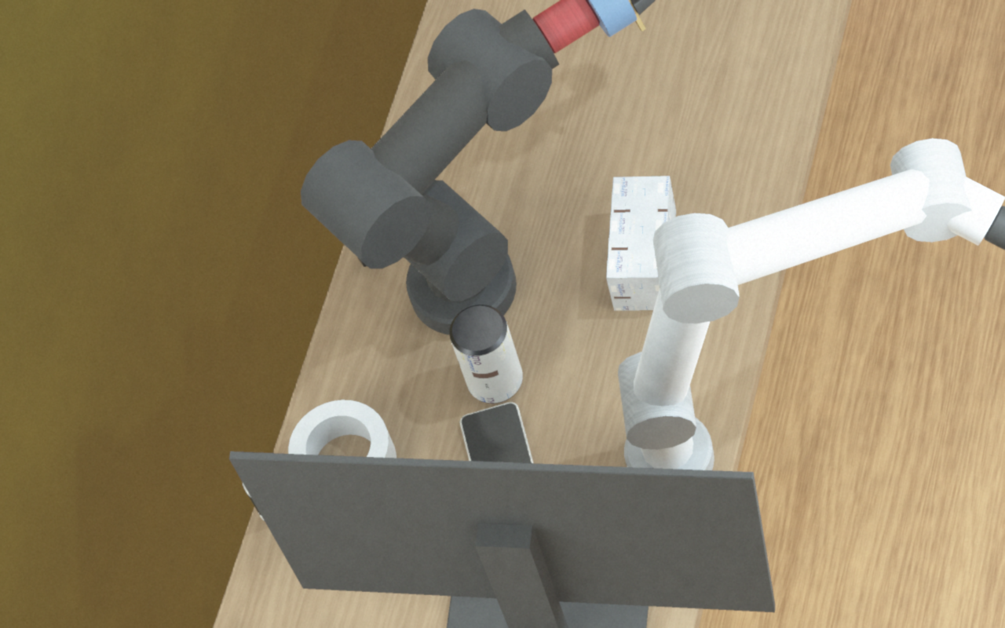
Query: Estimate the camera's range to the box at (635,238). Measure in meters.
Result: Approx. 2.84 metres
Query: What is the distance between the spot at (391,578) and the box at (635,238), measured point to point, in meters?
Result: Approx. 0.51 metres
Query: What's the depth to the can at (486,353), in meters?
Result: Approx. 2.74 metres
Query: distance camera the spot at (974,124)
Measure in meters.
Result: Approx. 4.02 metres
